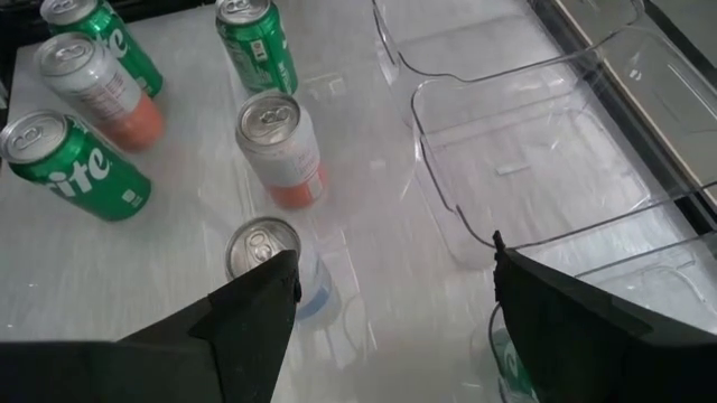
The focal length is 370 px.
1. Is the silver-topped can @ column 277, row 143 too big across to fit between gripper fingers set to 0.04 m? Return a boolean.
True
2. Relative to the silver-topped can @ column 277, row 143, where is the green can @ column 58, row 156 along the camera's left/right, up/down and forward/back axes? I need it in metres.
0.183 m to the left, 0.008 m down, 0.007 m forward
